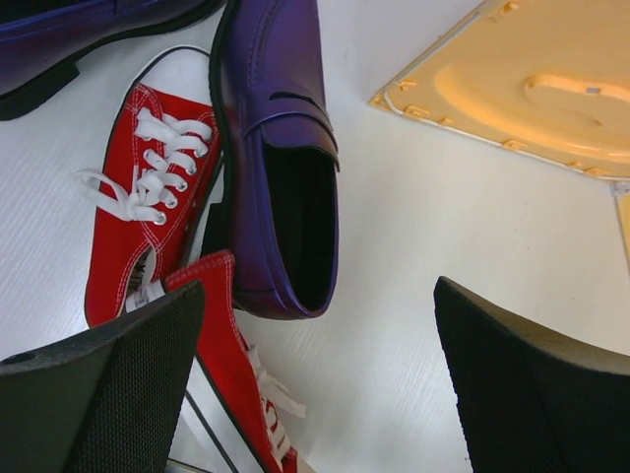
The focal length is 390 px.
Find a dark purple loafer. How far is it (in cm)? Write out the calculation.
Pixel: (298, 278)
Edge pixels: (224, 157), (336, 160)
Apparent size = sqrt((336 - 224)^2 + (160 - 157)^2) = 112 px
Physical size: about 8.8 cm
Depth = focal length * physical size / apparent size = 390 * 8.8 / 112 = 30.6 cm
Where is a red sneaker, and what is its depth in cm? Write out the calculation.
Pixel: (150, 192)
Edge pixels: (102, 171), (202, 208)
Apparent size = sqrt((202 - 102)^2 + (208 - 171)^2) = 107 px
Physical size: about 7.9 cm
Depth = focal length * physical size / apparent size = 390 * 7.9 / 107 = 28.8 cm
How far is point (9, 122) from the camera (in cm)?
30.7
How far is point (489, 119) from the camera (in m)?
0.39
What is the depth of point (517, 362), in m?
0.09
